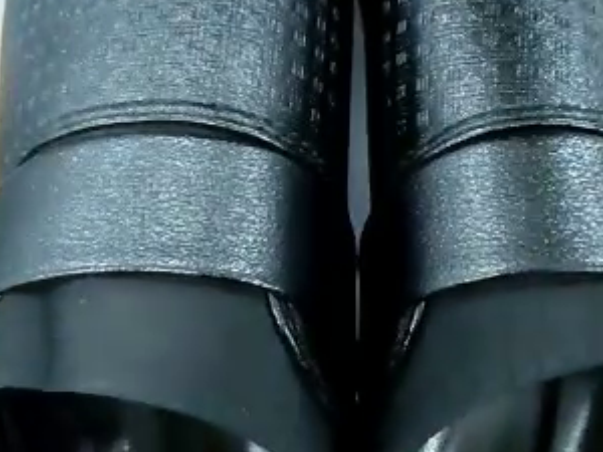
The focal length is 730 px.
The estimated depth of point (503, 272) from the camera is 104 mm.
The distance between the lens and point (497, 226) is 108 mm.
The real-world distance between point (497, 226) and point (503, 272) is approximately 8 mm.
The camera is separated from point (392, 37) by 129 mm.
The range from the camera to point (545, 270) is 102 mm.
